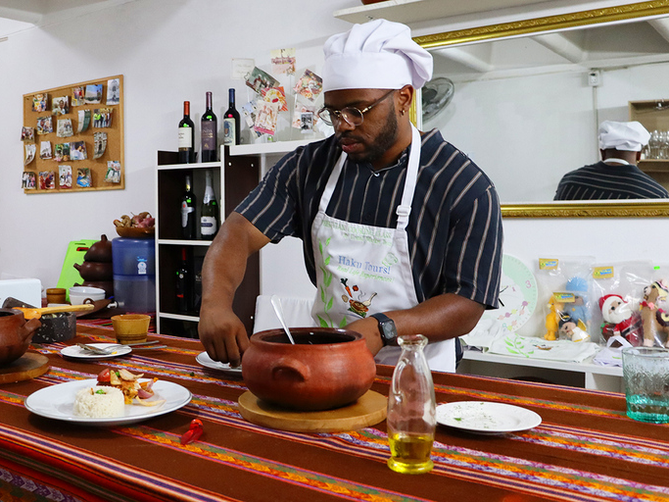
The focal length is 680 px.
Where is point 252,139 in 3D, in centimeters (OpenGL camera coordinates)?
(-48, 64, -390)

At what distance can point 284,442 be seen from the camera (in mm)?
990

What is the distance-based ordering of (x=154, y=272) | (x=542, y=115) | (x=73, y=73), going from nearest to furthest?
(x=542, y=115)
(x=154, y=272)
(x=73, y=73)

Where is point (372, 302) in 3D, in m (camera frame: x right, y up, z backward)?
(0.10, -0.13, -1.77)

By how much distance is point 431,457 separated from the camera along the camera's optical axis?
0.93m

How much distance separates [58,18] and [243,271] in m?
4.11

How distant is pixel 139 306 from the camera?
409cm

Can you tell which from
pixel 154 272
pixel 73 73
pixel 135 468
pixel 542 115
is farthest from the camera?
pixel 73 73

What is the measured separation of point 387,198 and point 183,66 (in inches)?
111

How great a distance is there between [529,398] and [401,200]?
0.71m

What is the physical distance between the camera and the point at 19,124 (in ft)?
17.8

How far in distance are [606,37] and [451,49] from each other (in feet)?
2.31

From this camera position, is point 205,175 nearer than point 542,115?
No

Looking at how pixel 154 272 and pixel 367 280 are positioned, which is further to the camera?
pixel 154 272

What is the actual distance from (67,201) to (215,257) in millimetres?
3695

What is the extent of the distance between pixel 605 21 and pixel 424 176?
5.18ft

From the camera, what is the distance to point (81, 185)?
4907 millimetres

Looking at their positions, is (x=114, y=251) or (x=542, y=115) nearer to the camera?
(x=542, y=115)

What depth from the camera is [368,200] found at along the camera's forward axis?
6.09 ft

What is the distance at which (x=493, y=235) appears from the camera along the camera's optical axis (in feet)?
5.51

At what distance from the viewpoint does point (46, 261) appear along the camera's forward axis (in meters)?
5.24

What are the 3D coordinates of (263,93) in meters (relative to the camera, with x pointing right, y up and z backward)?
(-0.38, 0.86, -3.68)

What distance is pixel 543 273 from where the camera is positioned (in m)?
3.06
